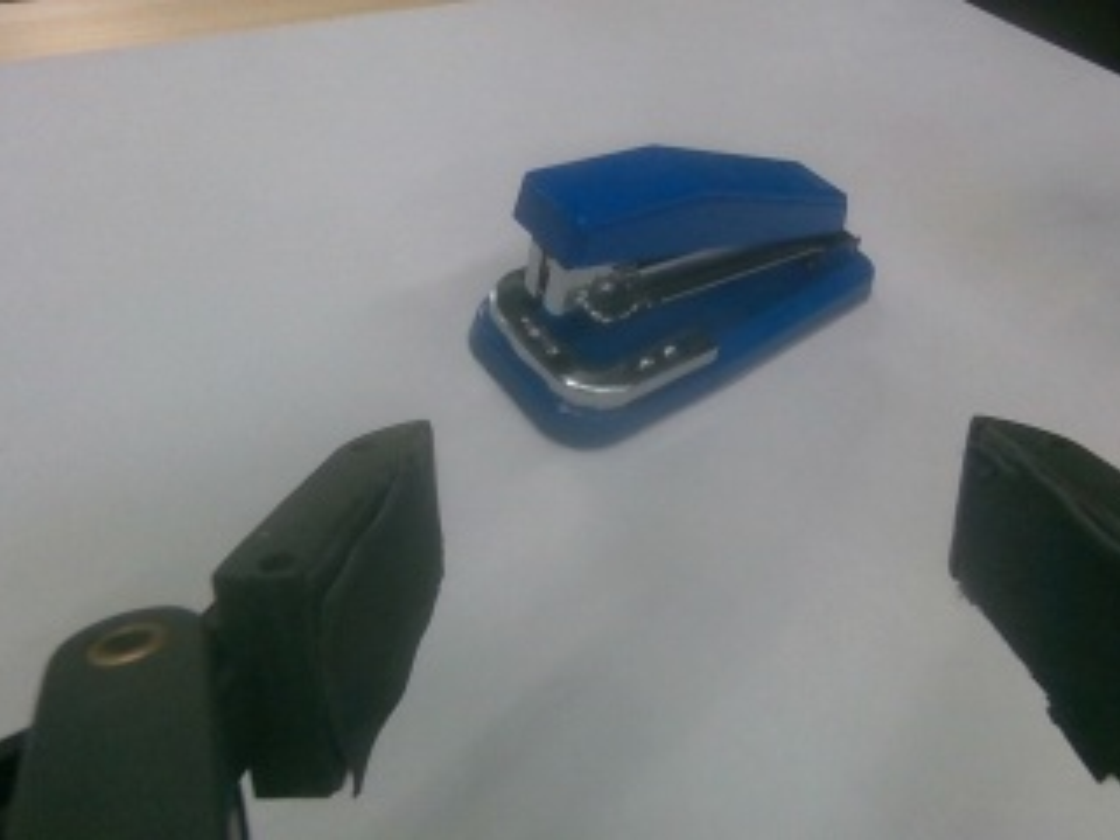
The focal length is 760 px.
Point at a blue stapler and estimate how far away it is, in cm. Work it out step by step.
Position in the image: (698, 260)
Edge pixels: (481, 357), (813, 176)
Span in the image = sqrt((813 - 481)^2 + (357 - 176)^2) = 378 px
Physical span: about 11.3 cm
Depth = focal length * physical span / span in the image = 760 * 11.3 / 378 = 22.7 cm
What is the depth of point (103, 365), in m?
0.188
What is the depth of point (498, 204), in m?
0.262
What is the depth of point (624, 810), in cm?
14.1
